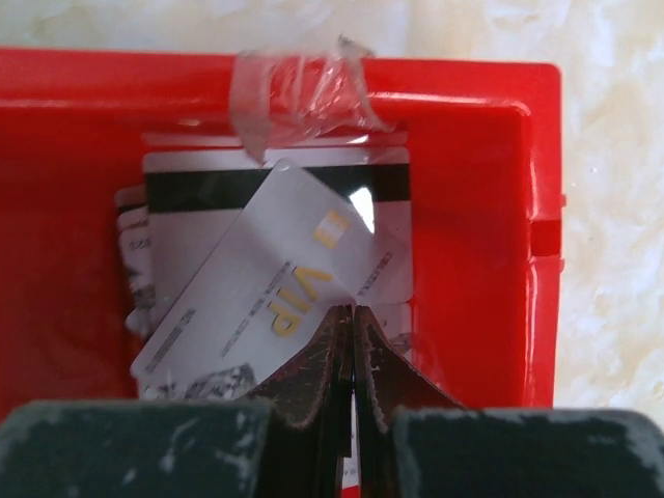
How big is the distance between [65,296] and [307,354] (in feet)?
0.222

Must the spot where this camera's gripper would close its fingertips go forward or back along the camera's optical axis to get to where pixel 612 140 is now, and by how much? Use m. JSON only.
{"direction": "forward", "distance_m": 0.021}

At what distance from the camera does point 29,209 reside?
104 millimetres

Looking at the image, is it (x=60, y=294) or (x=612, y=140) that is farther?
(x=612, y=140)

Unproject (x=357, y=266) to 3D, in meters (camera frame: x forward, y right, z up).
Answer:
(0.153, 0.009, -0.006)

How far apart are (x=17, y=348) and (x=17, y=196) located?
32mm

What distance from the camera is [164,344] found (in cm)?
14.8

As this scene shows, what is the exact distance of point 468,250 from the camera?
11.2cm

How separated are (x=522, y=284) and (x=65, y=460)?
82 mm

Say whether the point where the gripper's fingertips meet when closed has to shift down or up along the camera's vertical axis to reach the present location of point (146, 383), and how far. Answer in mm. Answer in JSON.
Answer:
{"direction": "down", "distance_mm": 22}

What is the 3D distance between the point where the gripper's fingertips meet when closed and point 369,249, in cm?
2.3

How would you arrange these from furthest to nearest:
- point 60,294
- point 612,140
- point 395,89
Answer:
point 612,140 → point 60,294 → point 395,89

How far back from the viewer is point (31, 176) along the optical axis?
4.07 inches

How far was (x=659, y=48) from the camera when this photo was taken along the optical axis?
16.7 cm

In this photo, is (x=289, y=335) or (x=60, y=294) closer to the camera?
(x=60, y=294)

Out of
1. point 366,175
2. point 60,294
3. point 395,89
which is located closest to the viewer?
point 395,89

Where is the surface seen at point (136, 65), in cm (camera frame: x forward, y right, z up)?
(7.4, -3.1, 2.9)

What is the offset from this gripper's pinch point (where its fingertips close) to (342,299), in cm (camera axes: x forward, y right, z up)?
(0.5, -0.3, 0.4)

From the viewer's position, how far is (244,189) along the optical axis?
144 mm

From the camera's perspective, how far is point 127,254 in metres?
0.143

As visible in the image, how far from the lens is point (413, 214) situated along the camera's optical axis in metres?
0.151

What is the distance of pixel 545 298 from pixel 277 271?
0.086m

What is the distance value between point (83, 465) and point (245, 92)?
6.1cm

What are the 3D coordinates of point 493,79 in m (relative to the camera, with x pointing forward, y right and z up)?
(0.082, 0.030, 0.032)

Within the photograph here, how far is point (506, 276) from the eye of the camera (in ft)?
0.311

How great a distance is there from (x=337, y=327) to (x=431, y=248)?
0.042 metres

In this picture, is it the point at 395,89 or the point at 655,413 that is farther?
the point at 655,413
